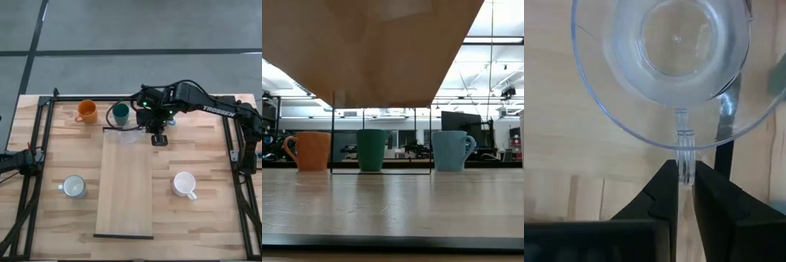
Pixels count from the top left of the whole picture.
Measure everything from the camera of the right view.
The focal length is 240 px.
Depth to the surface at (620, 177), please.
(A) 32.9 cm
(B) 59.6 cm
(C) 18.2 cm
(A)
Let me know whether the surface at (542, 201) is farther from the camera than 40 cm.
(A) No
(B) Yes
(A)
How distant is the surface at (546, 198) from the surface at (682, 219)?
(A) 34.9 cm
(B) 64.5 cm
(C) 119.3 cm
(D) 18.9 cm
(D)
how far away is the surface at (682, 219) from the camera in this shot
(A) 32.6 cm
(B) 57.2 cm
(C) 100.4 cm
(A)
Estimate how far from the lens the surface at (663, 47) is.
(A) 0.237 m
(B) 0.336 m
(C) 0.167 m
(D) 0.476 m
(B)
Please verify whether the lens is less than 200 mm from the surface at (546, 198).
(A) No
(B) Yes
(A)
